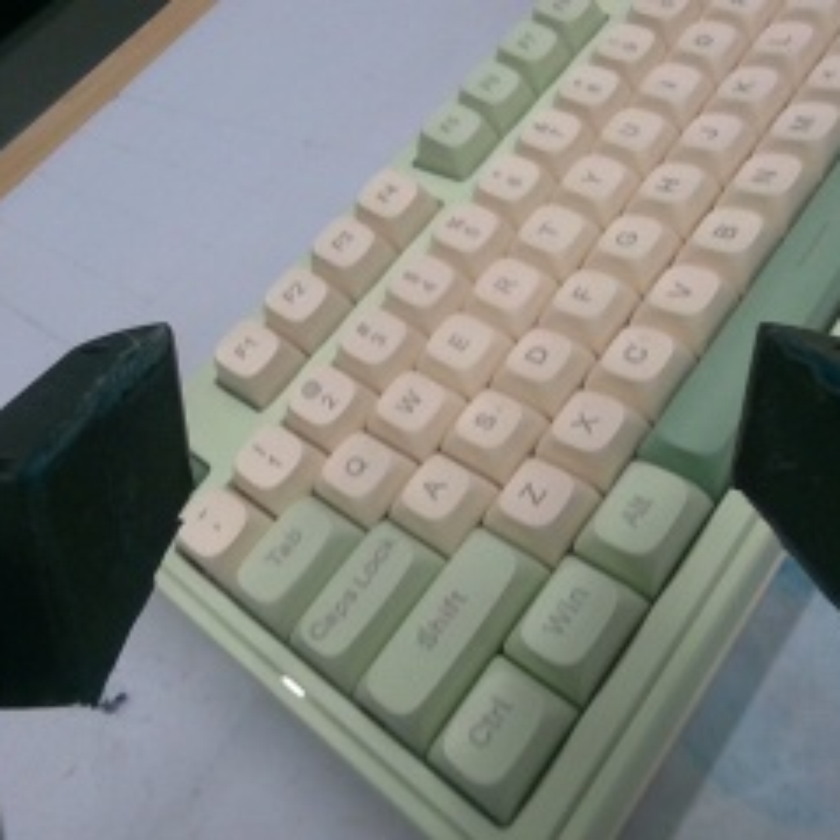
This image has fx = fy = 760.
If the Ctrl key at (x=509, y=726) is to end up where the green space bar is now, must it go right or left in the camera view?
Answer:
right
Looking through the camera, which side of the green space bar does the Ctrl key at (x=509, y=726) sit on, right or left?
Answer:
left
With y measured upward from the image's bottom edge, is the y of the Ctrl key at (x=509, y=726) less than the y of the green space bar?
Answer:
yes
